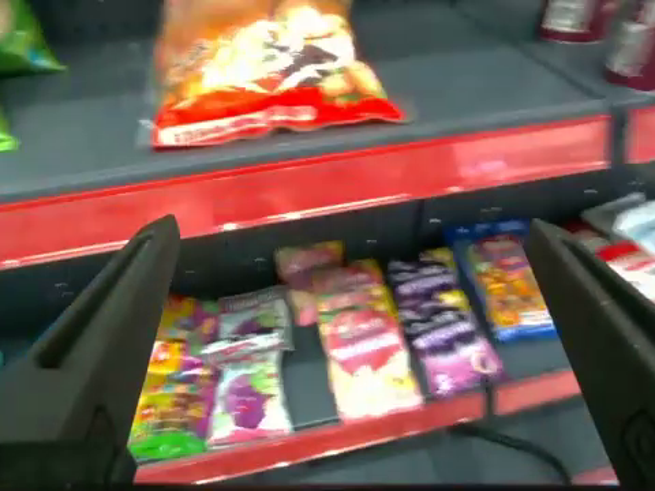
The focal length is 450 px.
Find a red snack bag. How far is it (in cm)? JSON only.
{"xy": [268, 75], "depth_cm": 30.2}
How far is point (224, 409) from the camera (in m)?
0.586
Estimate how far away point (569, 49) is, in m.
0.417
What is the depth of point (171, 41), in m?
0.319
